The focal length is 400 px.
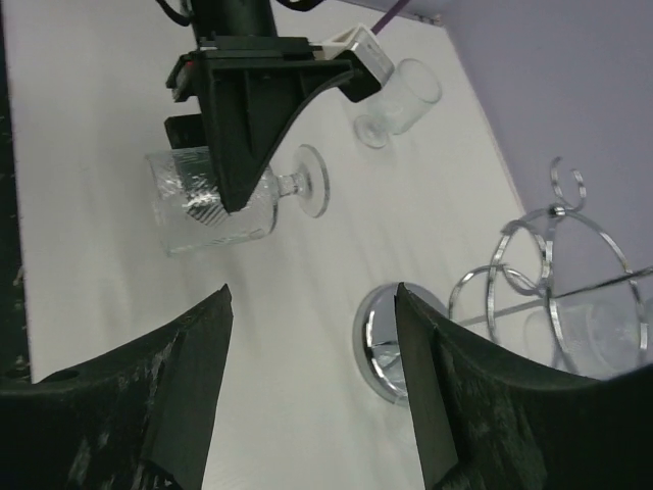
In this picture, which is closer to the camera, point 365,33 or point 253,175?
point 253,175

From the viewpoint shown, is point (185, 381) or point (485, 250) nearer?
point (185, 381)

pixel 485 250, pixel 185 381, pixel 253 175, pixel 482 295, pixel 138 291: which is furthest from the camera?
pixel 485 250

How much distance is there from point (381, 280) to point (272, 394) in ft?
0.63

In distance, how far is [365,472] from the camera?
1.339ft

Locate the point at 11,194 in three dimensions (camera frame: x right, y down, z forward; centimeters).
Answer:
(-27.8, -4.6, 34.6)

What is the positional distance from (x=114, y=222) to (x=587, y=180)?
0.66m

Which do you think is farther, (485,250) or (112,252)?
(485,250)

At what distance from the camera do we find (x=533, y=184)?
698 mm

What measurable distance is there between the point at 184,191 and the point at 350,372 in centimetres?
28.6

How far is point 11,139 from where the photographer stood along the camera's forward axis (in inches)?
14.13

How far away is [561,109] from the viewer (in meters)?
0.65

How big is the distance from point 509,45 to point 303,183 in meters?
0.63

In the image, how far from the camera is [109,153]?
396mm

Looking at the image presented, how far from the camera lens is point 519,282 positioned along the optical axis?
629 millimetres

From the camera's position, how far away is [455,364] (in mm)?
81

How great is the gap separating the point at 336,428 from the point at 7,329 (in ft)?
1.00

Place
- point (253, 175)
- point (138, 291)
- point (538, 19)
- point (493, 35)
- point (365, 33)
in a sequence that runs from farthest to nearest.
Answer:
point (493, 35)
point (538, 19)
point (138, 291)
point (365, 33)
point (253, 175)

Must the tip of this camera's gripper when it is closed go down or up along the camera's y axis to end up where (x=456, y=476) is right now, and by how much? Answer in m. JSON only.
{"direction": "down", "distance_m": 0.027}

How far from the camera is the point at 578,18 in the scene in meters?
0.61

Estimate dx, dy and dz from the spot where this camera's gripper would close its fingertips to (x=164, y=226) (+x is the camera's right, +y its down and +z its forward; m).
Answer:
(-0.091, -0.032, 0.087)

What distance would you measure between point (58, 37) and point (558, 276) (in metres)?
0.77

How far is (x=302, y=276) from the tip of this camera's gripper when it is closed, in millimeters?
304

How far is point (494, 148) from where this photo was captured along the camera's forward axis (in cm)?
72.7

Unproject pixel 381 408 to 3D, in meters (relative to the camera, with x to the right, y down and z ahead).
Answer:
(0.057, 0.178, 0.441)

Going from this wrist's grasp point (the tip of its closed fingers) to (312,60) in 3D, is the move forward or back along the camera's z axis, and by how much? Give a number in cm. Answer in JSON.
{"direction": "forward", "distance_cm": 9.4}

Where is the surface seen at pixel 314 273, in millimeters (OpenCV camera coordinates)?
(-17, 30, 461)
